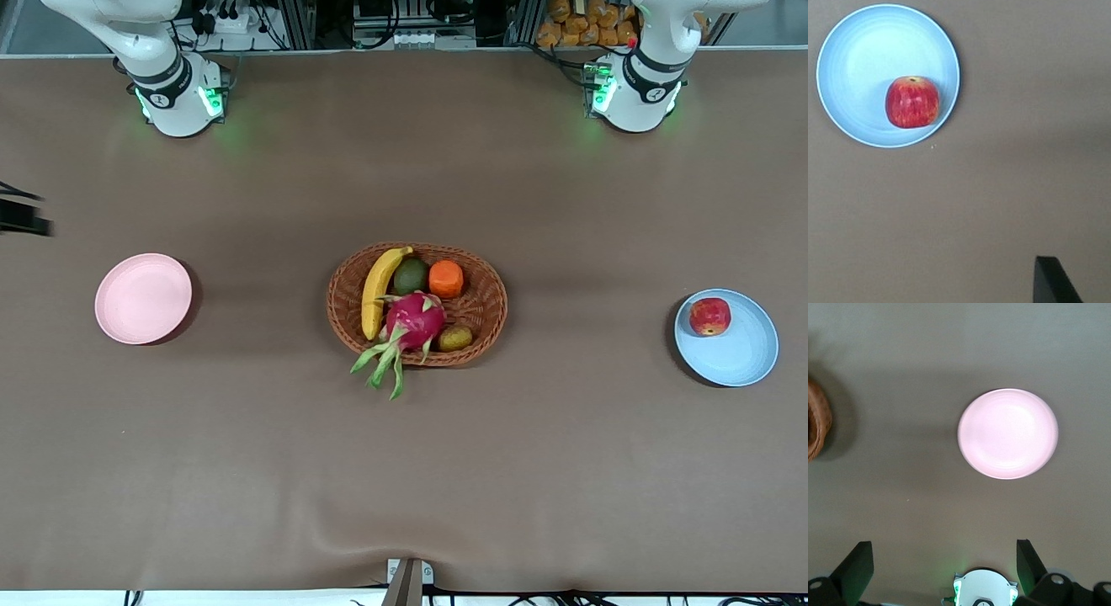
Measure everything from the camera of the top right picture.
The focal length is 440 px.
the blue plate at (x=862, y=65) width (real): 20 centimeters.
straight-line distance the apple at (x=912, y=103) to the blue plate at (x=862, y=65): 11 centimeters.
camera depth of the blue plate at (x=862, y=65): 63 centimeters.
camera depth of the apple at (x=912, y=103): 57 centimeters.
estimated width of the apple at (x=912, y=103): 7 centimeters.
